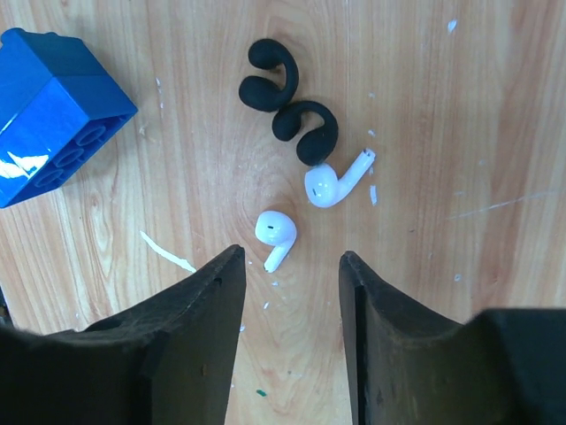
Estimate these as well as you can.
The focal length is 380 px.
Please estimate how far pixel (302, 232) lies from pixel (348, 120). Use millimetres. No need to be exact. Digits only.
54
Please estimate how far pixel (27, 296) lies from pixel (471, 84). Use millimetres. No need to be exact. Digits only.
256
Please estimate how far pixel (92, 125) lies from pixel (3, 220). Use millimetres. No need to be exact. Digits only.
100
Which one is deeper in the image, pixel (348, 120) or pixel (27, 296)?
pixel (27, 296)
